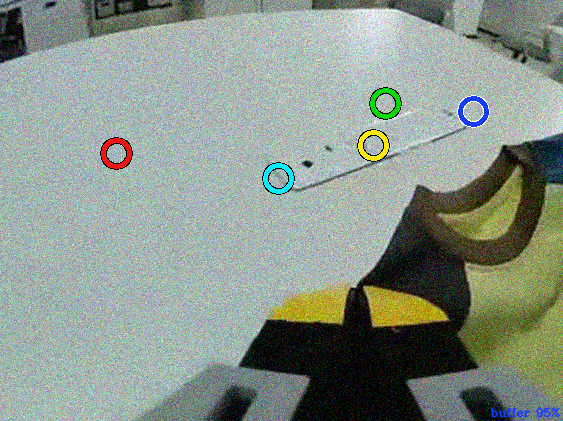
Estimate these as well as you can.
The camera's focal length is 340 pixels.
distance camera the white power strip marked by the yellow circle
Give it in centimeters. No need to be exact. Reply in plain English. Looks like 34 centimeters.
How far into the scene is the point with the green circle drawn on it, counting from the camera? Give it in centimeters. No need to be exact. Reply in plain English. It's roughly 41 centimeters from the lens.
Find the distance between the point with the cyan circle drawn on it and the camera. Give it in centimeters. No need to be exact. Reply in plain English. Looks like 30 centimeters.
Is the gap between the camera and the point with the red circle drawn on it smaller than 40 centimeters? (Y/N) Y
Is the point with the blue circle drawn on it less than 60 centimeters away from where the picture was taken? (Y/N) Y
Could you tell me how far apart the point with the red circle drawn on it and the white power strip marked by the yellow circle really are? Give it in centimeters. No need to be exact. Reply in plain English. About 27 centimeters apart.
